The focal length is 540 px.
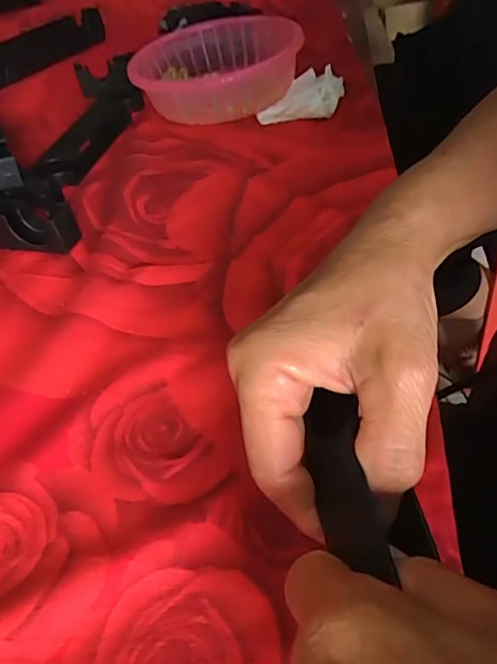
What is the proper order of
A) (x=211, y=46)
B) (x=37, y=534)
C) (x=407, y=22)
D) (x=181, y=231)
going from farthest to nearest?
(x=407, y=22)
(x=211, y=46)
(x=181, y=231)
(x=37, y=534)

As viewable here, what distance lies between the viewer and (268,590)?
0.227 meters

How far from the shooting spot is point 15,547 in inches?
10.03

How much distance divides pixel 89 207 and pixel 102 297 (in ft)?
0.405

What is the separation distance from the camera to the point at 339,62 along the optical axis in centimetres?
69.4

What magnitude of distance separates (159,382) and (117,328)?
0.184ft

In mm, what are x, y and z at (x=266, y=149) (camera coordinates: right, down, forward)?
(17, -164, 497)

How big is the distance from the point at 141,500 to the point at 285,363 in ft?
0.384

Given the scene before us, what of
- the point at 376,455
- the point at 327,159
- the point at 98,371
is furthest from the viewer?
the point at 327,159

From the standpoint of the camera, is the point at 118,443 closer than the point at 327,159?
Yes

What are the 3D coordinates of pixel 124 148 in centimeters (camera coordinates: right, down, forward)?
(-11.1, -16.7, 51.3)

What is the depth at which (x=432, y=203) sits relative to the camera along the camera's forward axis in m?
0.223

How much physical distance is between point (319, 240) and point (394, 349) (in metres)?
0.215

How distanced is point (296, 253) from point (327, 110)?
212mm

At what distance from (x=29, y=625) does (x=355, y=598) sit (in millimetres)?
154

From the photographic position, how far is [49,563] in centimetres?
24.6

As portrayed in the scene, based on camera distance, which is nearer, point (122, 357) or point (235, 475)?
point (235, 475)

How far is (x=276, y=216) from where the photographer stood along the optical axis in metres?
0.422

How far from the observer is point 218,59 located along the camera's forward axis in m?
0.651

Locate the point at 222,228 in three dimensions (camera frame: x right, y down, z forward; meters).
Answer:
(-0.019, -0.078, 0.416)

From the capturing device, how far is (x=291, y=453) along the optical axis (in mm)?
200

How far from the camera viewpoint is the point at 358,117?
507mm

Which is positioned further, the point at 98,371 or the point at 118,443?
the point at 98,371
